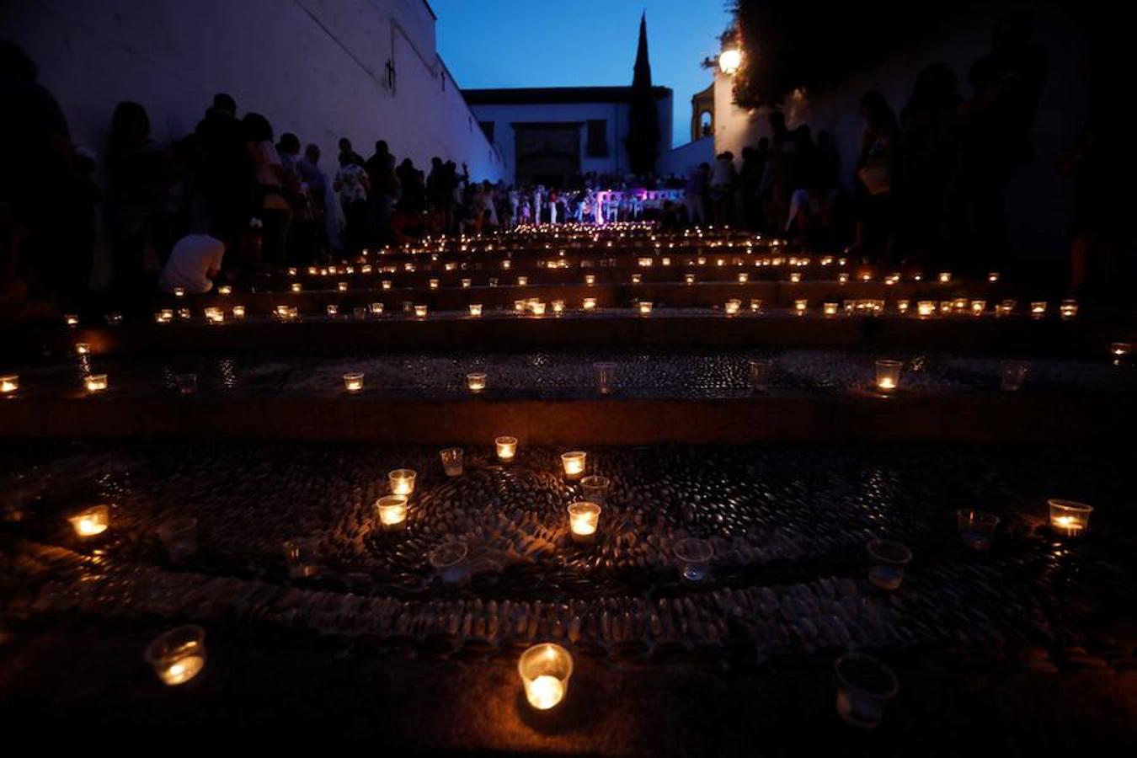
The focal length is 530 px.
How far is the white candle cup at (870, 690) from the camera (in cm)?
117.9
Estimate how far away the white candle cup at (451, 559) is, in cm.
180.1
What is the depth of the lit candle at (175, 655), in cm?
131.7
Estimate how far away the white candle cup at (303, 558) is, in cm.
190.3
